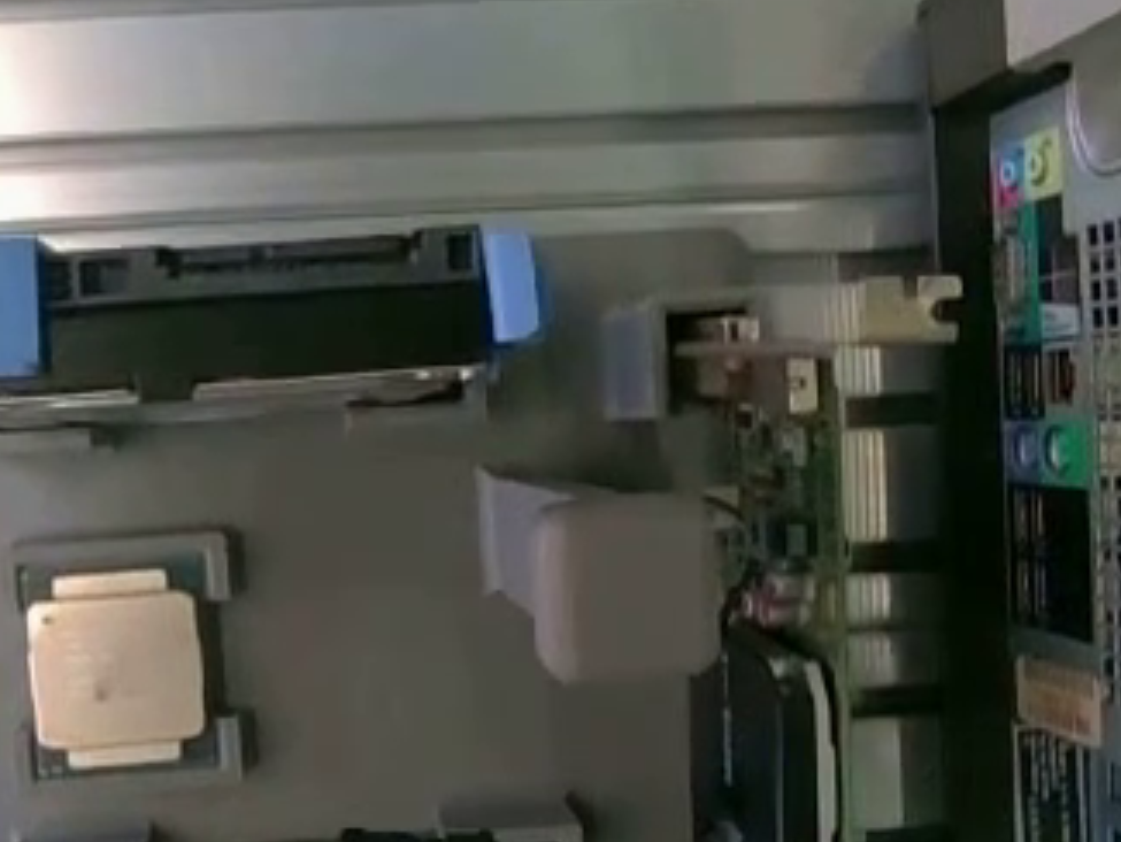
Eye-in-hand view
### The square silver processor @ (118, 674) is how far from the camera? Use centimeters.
34.3 cm

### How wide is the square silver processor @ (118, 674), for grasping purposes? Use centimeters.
4.3 cm

